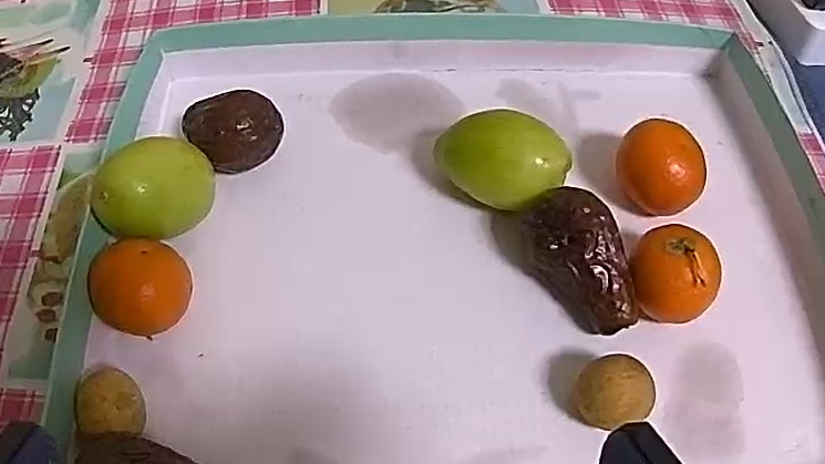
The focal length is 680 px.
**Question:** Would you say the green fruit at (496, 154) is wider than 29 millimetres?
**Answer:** yes

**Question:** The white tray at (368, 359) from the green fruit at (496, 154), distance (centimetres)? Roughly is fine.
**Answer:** 9 centimetres

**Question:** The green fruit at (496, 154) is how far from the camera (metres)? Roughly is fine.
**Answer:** 0.25 metres

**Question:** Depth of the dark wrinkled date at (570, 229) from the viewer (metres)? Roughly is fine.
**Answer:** 0.23 metres

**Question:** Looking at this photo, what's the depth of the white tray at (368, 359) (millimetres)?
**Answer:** 235 millimetres

